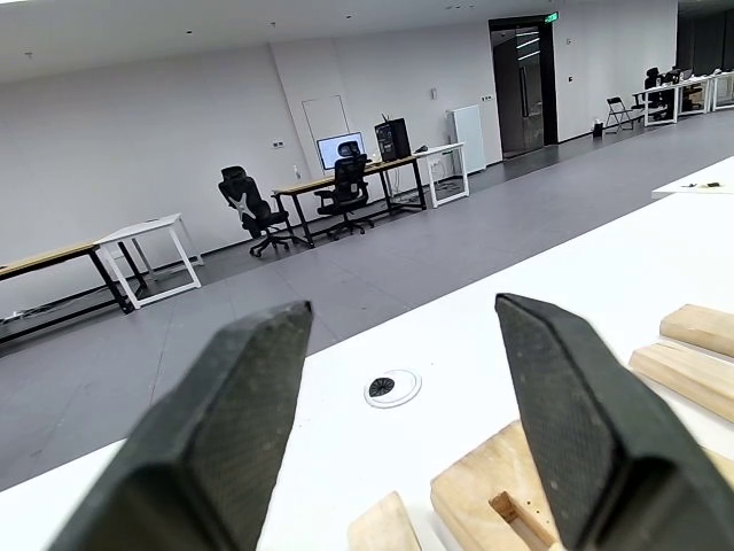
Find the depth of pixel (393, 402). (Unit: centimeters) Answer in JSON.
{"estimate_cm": 33.9}
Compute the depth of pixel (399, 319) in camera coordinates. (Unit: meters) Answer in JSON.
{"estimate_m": 0.473}
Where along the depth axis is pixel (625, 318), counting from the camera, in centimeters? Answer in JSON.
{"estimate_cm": 36.5}
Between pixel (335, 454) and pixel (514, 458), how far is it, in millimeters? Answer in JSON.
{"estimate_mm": 149}
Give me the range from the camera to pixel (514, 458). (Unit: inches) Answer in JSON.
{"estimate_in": 8.8}
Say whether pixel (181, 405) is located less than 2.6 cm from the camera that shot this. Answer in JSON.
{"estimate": false}
